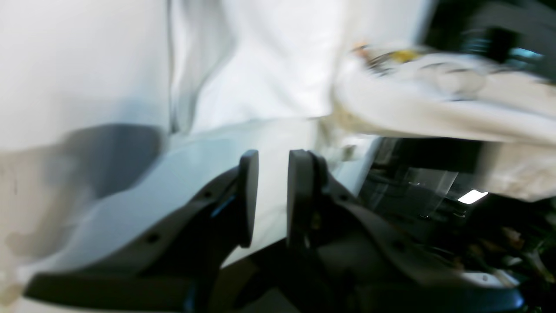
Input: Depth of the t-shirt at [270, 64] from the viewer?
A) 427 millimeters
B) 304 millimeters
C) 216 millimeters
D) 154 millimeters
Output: C) 216 millimeters
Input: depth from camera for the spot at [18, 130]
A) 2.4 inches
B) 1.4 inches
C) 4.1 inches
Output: C) 4.1 inches
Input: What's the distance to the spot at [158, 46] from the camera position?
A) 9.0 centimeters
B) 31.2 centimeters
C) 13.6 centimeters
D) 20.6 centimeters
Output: C) 13.6 centimeters
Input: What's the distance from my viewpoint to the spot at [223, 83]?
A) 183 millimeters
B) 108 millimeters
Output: A) 183 millimeters
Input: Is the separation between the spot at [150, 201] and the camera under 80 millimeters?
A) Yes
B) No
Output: B) No
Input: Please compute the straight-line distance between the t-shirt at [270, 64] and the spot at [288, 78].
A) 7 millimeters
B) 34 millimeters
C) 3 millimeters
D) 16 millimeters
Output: B) 34 millimeters
